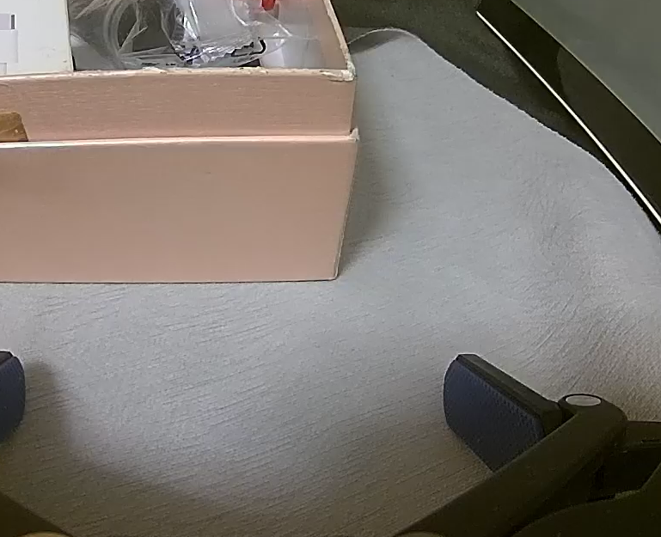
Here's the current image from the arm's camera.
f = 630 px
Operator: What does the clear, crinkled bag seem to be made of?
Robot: Thin clear plastic
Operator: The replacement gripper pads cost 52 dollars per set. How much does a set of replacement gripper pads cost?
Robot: A set of replacement gripper pads costs 52 dollars.
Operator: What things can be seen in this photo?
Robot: A pink box holding clear plastic packaging and a white item, a grey cloth-like surface, a dark edged object in the corner, and black gripper fingers with blue pads.
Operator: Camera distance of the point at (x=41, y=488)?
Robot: From where the picture was taken, the point at (x=41, y=488) is about 13.0 cm away.
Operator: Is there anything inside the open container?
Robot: Yes, there is.
